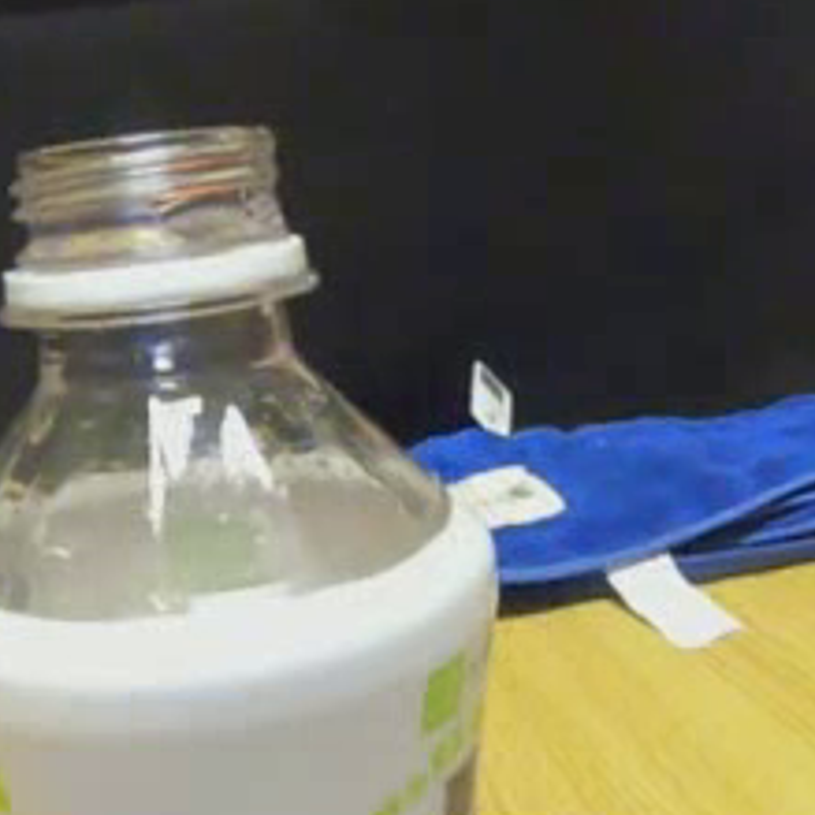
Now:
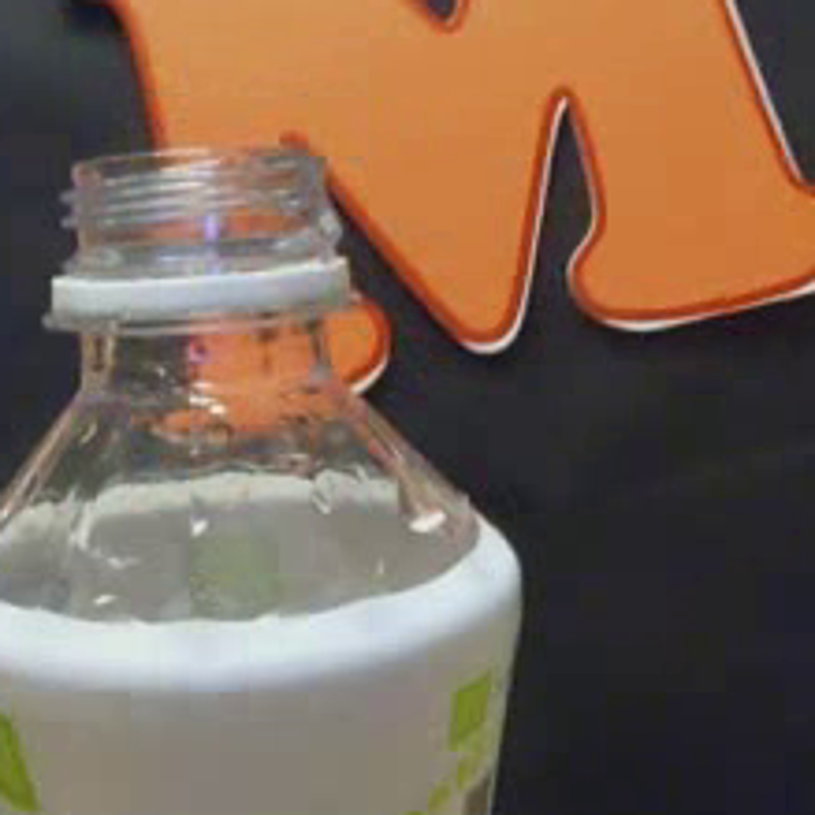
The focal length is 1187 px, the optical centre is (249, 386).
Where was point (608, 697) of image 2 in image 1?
[504, 171]
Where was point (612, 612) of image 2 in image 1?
[507, 93]
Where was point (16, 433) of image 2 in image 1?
out of view
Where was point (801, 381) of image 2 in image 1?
out of view
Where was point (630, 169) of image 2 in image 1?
out of view
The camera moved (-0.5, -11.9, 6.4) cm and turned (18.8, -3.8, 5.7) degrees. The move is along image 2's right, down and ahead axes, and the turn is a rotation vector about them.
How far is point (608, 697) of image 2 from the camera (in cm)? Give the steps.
In image 1: (504, 171)
Lens distortion: too large to triangulate
Depth by eye ≈ 54.3 cm
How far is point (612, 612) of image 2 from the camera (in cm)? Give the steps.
In image 1: (507, 93)
Lens distortion: too large to triangulate
Depth by eye ≈ 54.5 cm
